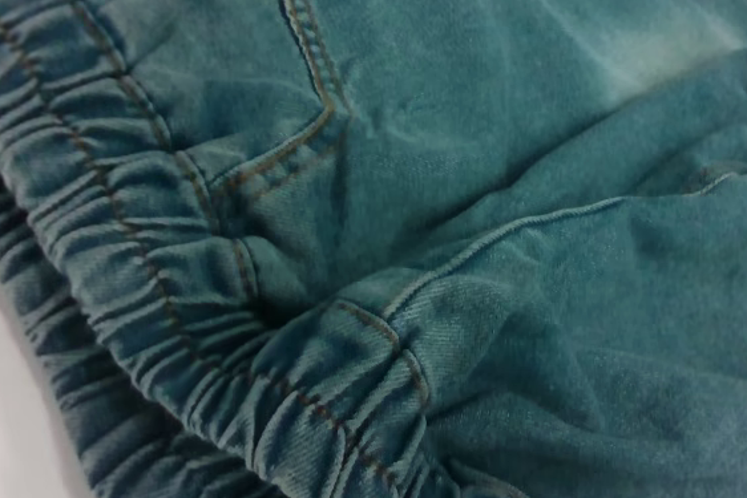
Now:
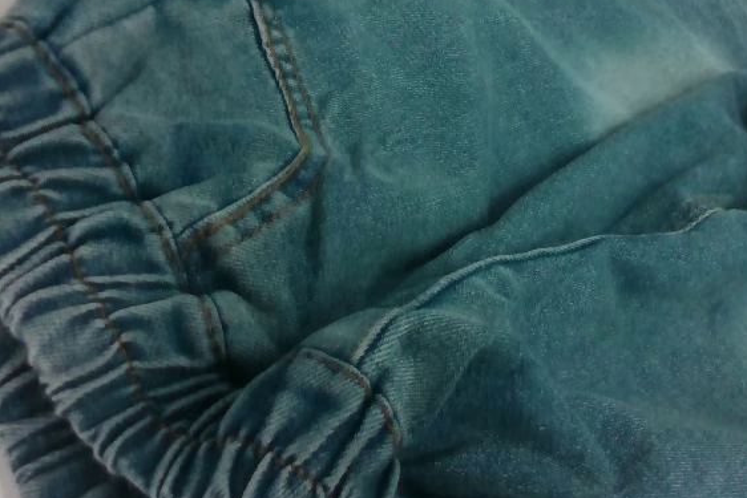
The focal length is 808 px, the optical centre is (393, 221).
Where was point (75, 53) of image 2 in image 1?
[110, 13]
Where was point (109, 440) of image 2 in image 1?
[146, 368]
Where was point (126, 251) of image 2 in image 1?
[162, 196]
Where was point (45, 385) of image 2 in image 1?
[87, 316]
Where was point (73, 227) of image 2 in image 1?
[112, 172]
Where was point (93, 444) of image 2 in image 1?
[131, 371]
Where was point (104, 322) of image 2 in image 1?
[142, 259]
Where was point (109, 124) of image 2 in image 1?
[144, 79]
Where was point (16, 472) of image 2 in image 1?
[60, 399]
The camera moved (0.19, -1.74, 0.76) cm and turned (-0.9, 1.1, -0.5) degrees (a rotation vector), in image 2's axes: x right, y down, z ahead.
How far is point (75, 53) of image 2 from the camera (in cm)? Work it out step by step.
Match in image 1: (110, 13)
Lens distortion: small
Without the rotation = (110, 13) rotated by (0.9, -1.1, 0.5) degrees = (93, -5)
Disparity in y = -5 − 53 = -58 px
Pixels from centre = -5 − 221 = -226 px
Depth = (focal length × move down − pixels from centre × move ahead) ÷ disparity = (808 × (-1.74) − (-226) × 0.76) ÷ (-58) = (-1405.92 − (-171.76)) ÷ (-58) = -1234.16 ÷ (-58) = 21.3 cm
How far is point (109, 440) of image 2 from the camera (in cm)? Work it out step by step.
Match in image 1: (146, 368)
Lens distortion: small
Without the rotation = (146, 368) rotated by (0.9, -1.1, 0.5) degrees = (128, 354)
Disparity in y = 354 − 440 = -86 px
Pixels from centre = 354 − 221 = 133 px
Depth = (focal length × move down − pixels from centre × move ahead) ÷ disparity = (808 × (-1.74) − 133 × 0.76) ÷ (-86) = (-1405.92 − 101.08) ÷ (-86) = -1507 ÷ (-86) = 17.5 cm
